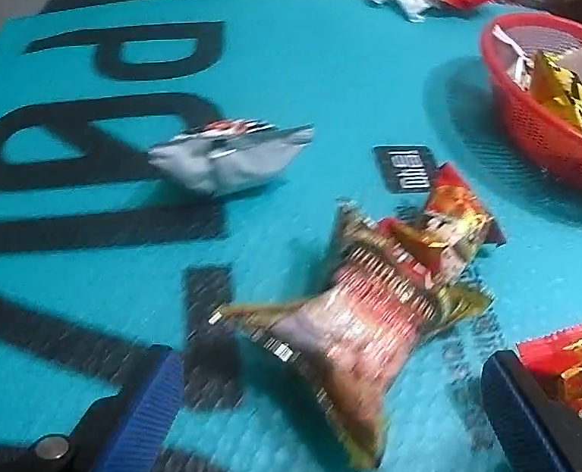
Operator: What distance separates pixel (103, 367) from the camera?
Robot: The camera is 18.5 centimeters from pixel (103, 367).
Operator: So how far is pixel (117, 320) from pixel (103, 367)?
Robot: The distance is about 2.3 centimeters.
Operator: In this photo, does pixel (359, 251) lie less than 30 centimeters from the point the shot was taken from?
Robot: yes
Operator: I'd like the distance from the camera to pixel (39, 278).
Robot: It's 20.7 centimeters away.
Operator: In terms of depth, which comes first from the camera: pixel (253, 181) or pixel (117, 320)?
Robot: That would be pixel (117, 320).
